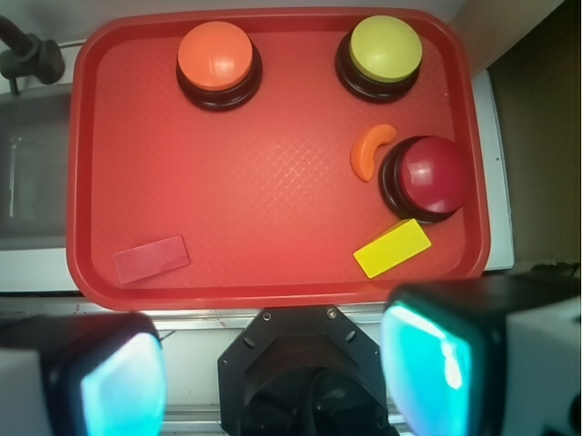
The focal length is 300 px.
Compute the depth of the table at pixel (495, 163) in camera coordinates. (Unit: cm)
32.4

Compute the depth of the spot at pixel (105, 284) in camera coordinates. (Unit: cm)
28.8

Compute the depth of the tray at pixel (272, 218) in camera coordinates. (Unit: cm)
30.4

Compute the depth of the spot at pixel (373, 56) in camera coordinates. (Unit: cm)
28.6

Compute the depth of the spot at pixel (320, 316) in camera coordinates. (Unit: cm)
27.4

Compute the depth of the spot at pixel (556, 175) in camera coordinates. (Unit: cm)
26.2

